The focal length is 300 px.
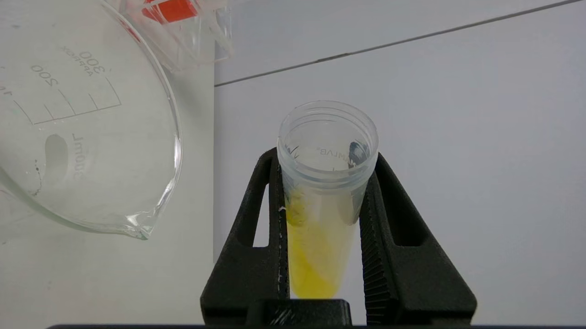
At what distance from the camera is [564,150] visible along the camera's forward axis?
309 mm

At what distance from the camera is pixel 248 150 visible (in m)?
0.397

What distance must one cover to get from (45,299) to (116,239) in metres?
0.059

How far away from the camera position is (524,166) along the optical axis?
0.314 metres

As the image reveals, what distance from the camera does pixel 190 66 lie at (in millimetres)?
333

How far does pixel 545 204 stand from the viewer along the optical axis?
0.983 ft

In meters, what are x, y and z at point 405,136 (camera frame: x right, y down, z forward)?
(0.131, -0.038, 0.354)

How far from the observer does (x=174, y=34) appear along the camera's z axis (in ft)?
0.945

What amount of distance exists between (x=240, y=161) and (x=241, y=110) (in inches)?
3.05

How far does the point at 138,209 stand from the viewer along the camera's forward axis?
0.109 meters

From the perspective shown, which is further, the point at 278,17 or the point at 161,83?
the point at 278,17

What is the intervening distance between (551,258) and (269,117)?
13.54 inches

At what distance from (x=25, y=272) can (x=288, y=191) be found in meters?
0.157

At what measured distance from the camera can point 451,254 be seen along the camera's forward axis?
0.306 metres

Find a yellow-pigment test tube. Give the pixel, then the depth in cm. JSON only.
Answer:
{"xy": [324, 201], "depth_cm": 10.0}

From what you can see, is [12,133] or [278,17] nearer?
[12,133]

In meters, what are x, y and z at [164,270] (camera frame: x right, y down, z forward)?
(-0.117, 0.091, 0.264)
